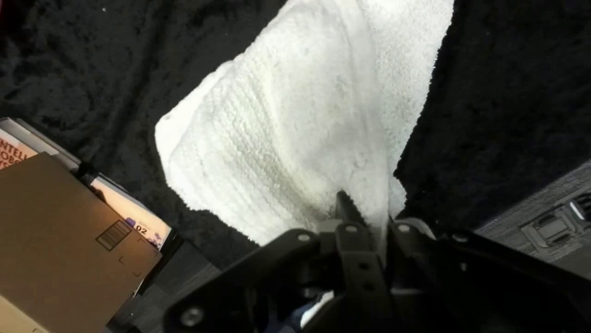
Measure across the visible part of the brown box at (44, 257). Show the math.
Real size: about 26.3 cm
Opposite edges: (9, 302), (95, 195)
Size in pixels = sqrt((95 - 9)^2 + (302 - 195)^2) = 137 px
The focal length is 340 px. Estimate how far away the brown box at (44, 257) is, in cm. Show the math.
Depth = focal length * real size / size in pixels = 340 * 26.3 / 137 = 65.3 cm
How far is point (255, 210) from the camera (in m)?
0.18
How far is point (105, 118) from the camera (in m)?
0.28
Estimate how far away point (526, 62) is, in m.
0.21
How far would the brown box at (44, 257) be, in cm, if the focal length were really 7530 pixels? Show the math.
Depth = focal length * real size / size in pixels = 7530 * 26.3 / 137 = 1445.5 cm
